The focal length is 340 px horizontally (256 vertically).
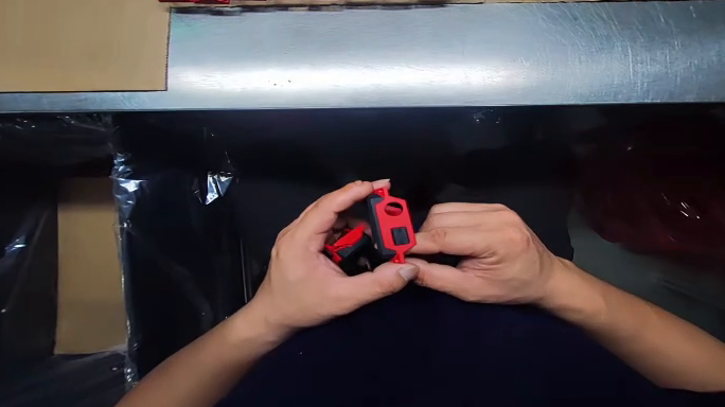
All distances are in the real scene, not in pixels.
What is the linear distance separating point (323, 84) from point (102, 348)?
87.2 cm

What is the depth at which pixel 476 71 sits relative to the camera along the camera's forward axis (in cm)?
26.7

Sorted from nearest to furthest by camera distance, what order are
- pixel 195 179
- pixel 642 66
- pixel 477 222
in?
1. pixel 477 222
2. pixel 642 66
3. pixel 195 179

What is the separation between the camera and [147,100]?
283 mm

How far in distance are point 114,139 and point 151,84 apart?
166 mm

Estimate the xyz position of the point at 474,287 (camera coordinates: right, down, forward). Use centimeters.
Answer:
(7.1, 6.9, 22.6)

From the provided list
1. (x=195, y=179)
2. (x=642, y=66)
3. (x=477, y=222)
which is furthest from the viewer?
(x=195, y=179)

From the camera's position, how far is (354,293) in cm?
22.0

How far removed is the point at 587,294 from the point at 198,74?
0.381 metres

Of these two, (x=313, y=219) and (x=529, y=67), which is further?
(x=529, y=67)

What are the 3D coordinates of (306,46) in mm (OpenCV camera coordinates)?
(-49, -182, 270)

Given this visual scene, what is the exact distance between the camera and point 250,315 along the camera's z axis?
0.257 metres

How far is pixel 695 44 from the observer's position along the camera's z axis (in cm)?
25.6

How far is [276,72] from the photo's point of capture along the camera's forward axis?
276 mm

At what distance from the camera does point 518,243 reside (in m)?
0.209

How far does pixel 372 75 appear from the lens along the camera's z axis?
27.2 centimetres

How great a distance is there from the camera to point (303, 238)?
0.225 metres

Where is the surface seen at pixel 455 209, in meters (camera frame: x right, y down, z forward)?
(0.067, 0.005, 0.244)

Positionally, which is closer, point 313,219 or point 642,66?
point 313,219

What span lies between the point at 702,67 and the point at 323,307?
15.66 inches

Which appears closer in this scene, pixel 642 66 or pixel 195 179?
pixel 642 66

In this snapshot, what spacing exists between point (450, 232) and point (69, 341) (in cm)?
89.5

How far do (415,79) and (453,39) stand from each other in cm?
5.8
